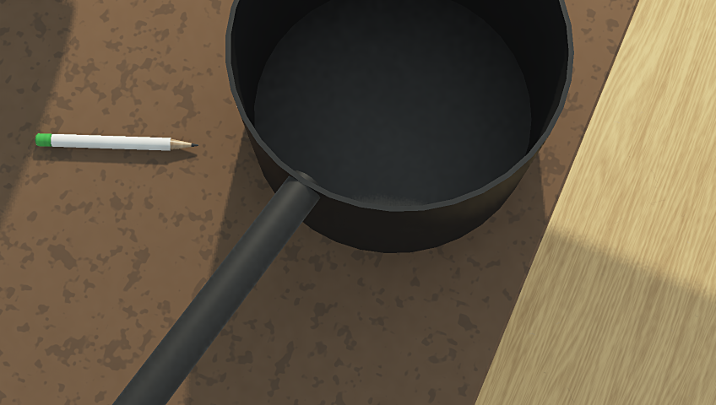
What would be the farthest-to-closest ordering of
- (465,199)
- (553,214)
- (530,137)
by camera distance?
(553,214) → (530,137) → (465,199)

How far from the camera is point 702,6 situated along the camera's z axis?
1531 mm

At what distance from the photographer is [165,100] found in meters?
0.700

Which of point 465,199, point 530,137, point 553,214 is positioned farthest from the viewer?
point 553,214

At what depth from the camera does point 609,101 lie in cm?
148.9

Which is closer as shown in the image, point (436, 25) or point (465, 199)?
point (465, 199)

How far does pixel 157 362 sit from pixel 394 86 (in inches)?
10.80

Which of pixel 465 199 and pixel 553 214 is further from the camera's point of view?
pixel 553 214

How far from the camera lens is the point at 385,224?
59.1 centimetres

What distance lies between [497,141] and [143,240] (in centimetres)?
24.4

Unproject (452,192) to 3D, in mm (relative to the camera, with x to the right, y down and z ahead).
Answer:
(62, -6, 679)

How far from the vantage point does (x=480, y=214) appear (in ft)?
2.070

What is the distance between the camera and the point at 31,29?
0.715 meters

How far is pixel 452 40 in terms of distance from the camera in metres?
0.709

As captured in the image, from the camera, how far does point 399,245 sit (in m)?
0.650

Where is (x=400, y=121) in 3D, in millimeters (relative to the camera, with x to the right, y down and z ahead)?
(29, -55, 693)

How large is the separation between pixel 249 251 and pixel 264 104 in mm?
177

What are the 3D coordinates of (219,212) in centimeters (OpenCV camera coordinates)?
(-9.2, 0.6, 67.9)

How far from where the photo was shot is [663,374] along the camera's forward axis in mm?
1382

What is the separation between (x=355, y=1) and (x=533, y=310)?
785mm

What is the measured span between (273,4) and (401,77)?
103 mm

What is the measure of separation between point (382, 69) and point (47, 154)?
23.3cm
